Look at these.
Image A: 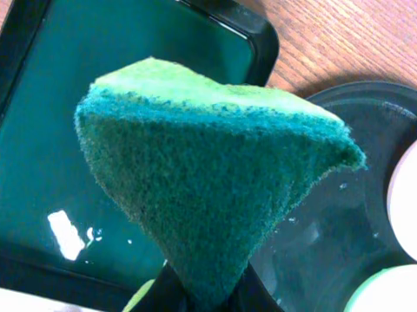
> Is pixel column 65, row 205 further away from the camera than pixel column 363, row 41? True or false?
False
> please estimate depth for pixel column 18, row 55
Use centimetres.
Roughly 20.9 centimetres
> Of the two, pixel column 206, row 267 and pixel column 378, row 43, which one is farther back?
Pixel column 378, row 43
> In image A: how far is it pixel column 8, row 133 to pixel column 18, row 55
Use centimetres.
Roughly 6.1 centimetres
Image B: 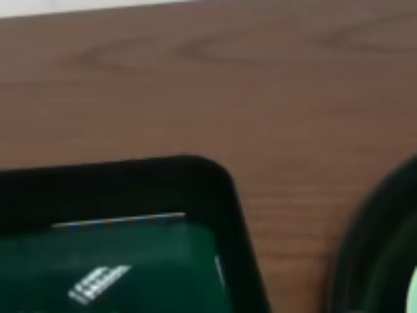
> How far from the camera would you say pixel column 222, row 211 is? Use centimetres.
Roughly 33.9 centimetres
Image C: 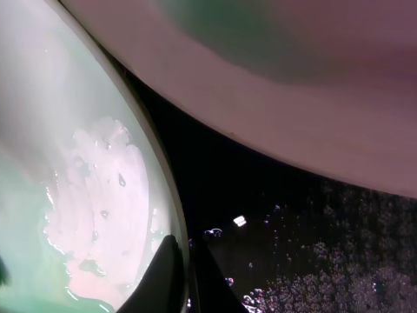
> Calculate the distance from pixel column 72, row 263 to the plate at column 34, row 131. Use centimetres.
Roughly 6.0 centimetres
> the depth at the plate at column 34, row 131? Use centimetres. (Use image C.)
Roughly 9.0 centimetres
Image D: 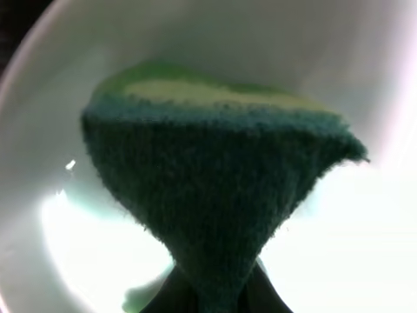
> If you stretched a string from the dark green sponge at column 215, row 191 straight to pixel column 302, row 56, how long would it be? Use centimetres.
Roughly 4.6 centimetres
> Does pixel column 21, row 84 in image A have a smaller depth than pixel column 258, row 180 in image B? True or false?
True
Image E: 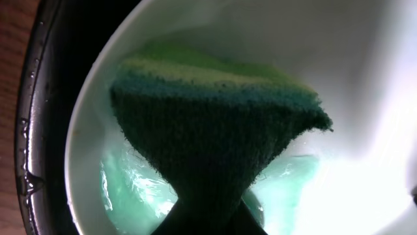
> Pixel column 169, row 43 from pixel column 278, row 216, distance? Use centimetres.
Roughly 10.3 centimetres
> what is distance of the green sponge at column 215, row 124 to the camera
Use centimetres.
Roughly 6.9 centimetres
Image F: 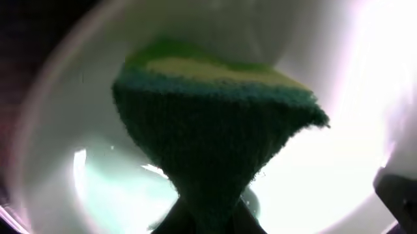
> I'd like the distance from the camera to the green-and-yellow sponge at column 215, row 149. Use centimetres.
Roughly 6.6 centimetres
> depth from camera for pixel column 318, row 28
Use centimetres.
Roughly 8.0 centimetres
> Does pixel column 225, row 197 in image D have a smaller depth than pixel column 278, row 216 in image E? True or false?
True
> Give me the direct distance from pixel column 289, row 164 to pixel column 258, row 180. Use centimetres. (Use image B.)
Roughly 2.4 centimetres
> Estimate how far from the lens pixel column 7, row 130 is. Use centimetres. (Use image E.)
Roughly 7.7 centimetres
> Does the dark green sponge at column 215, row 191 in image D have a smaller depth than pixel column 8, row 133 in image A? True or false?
True
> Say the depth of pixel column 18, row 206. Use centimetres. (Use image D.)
Roughly 8.9 centimetres
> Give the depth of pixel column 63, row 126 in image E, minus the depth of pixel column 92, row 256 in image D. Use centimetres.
-2.5 centimetres
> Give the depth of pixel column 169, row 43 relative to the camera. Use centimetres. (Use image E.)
Roughly 7.6 centimetres
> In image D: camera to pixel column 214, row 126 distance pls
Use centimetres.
Roughly 6.9 centimetres
